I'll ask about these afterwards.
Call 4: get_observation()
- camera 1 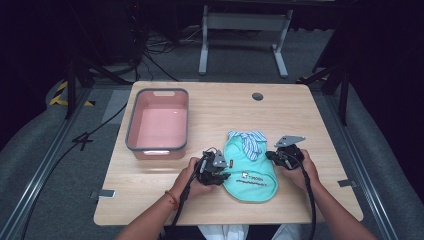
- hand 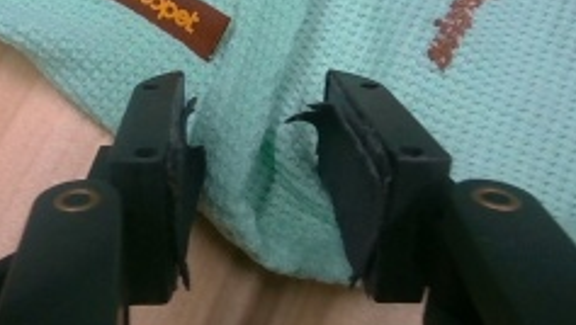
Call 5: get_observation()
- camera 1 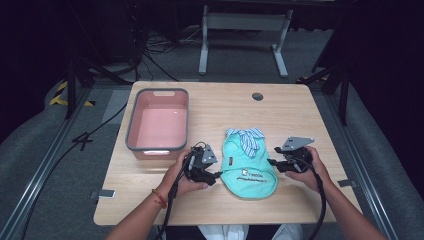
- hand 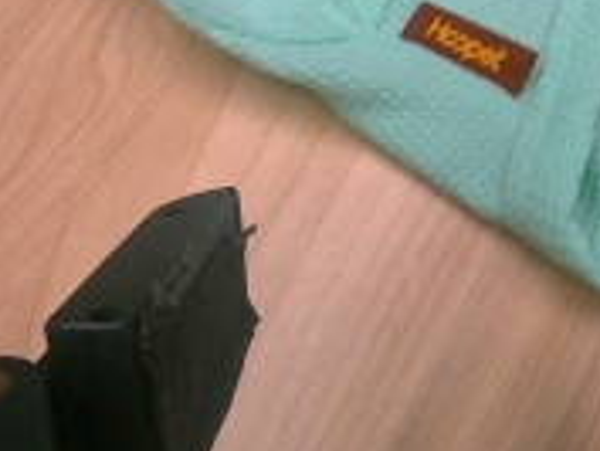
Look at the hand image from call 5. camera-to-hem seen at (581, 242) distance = 13 centimetres
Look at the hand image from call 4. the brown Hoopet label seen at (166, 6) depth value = 11 centimetres
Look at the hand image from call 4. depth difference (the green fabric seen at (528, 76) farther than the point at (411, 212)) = 4 centimetres
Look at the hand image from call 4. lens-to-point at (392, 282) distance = 8 centimetres
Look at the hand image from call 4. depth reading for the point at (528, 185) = 10 centimetres
